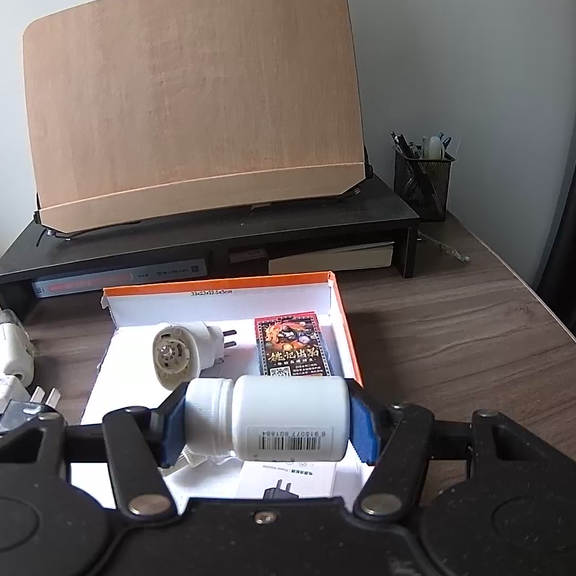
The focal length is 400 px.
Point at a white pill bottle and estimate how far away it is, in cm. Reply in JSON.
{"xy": [255, 417], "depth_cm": 11.3}
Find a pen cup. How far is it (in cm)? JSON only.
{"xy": [421, 182], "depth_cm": 51.4}
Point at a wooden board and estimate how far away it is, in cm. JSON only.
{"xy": [214, 91], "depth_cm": 38.8}
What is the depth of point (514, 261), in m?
0.712
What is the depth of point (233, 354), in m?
0.353
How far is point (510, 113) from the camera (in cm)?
53.6
